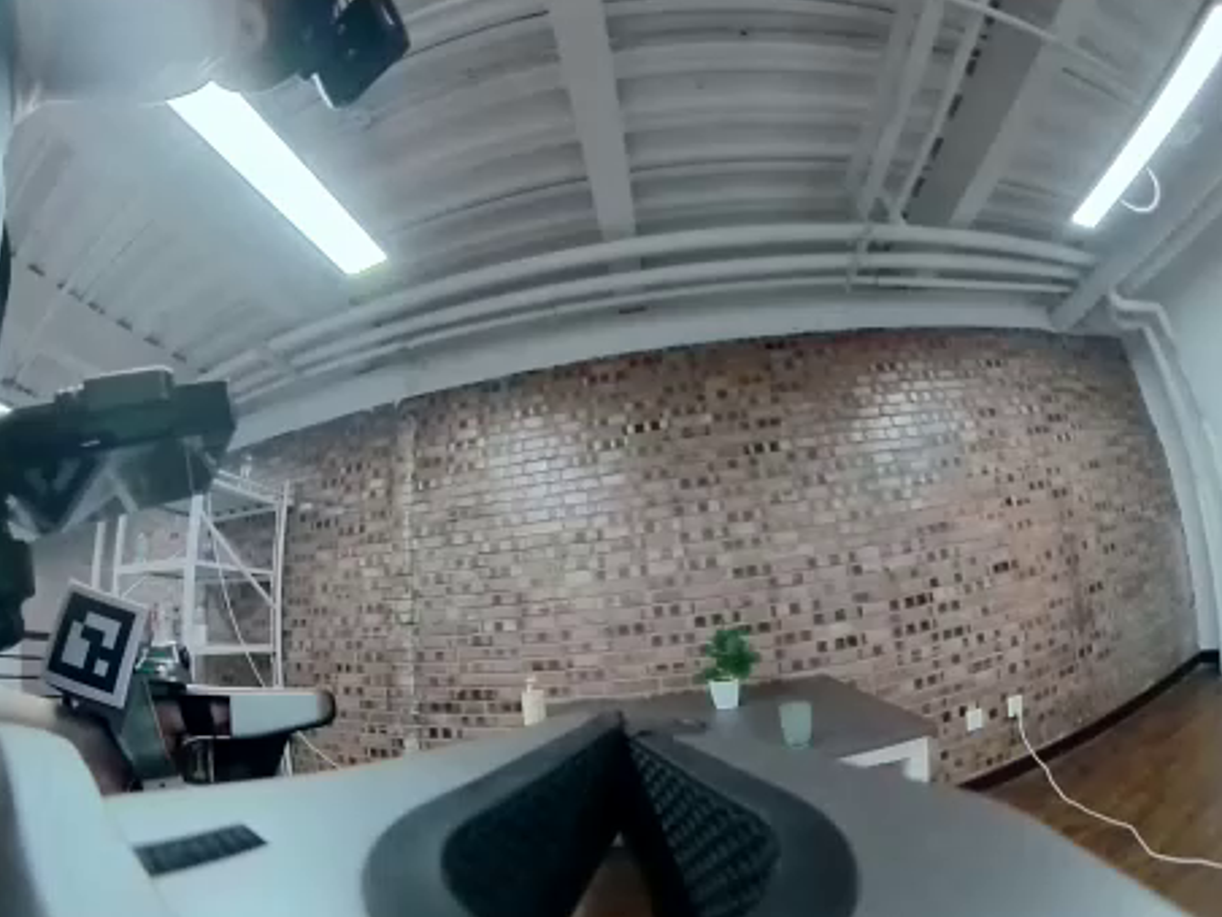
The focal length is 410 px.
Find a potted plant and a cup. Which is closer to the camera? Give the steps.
Potted plant: pixel (731, 653), depth ≈ 130.4 cm
Cup: pixel (796, 712), depth ≈ 89.9 cm
Compare the depths: 89.9 < 130.4
Closer to the camera: cup
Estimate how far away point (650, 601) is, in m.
1.700
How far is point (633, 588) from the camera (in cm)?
172.0
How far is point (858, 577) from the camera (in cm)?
160.9
